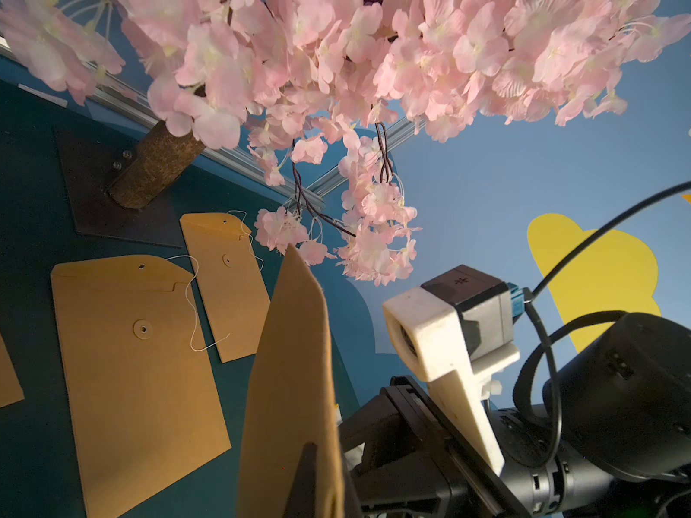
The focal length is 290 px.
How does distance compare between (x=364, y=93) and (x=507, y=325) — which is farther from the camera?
(x=364, y=93)

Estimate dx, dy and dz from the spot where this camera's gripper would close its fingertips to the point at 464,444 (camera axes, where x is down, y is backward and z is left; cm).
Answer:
(3.1, -5.6, -6.8)

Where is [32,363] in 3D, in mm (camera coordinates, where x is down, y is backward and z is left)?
(87, -230, 281)

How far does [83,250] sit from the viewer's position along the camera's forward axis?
30.7cm

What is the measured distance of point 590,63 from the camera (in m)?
0.252

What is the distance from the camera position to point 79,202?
1.062ft

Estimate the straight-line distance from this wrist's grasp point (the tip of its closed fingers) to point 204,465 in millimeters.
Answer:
336

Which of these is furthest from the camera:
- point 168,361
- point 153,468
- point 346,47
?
point 168,361

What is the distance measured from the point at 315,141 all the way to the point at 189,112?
0.625 ft

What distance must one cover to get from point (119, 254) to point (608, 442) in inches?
18.34

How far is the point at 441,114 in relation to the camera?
0.938 ft

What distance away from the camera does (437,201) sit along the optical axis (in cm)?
75.6

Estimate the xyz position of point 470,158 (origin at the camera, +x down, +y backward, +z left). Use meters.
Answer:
(-0.218, -0.734, -0.290)

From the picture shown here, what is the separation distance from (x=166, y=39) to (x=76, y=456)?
32.0 cm

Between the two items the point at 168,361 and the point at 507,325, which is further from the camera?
the point at 168,361

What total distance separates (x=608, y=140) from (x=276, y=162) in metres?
0.671

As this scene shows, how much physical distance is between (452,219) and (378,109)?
0.525 metres

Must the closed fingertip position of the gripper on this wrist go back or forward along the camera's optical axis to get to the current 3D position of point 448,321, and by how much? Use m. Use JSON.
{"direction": "forward", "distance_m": 0.033}

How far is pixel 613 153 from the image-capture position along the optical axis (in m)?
0.641

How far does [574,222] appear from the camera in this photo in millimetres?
656

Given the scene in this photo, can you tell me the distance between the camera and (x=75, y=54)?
0.513 feet

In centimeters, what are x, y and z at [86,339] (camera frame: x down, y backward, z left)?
(7.7, -27.1, 26.8)

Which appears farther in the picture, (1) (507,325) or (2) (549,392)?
(2) (549,392)

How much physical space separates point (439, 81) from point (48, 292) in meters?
0.404

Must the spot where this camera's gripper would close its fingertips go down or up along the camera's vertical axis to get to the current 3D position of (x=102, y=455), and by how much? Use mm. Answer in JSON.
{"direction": "down", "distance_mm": 116}

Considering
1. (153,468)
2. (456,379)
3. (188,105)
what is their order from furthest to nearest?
(153,468) > (188,105) > (456,379)

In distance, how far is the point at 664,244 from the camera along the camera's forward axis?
1.982ft
